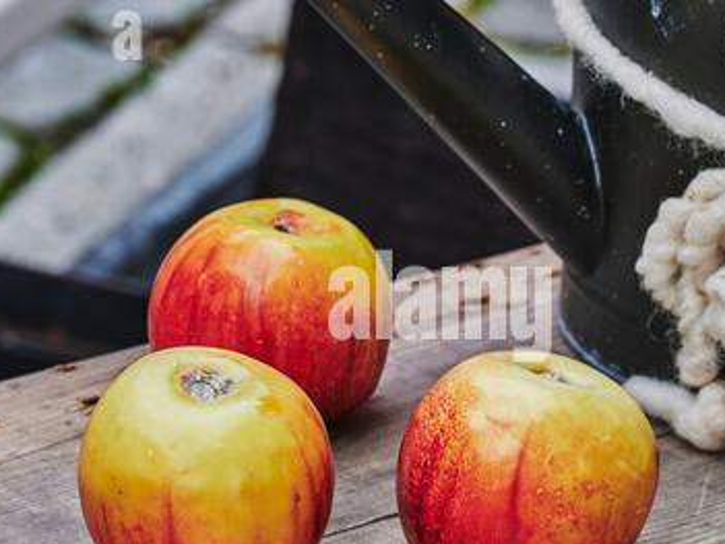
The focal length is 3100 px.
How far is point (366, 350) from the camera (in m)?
0.979
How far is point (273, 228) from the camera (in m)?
0.967
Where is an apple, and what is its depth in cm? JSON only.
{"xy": [525, 476], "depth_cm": 86.2}
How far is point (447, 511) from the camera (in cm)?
87.3
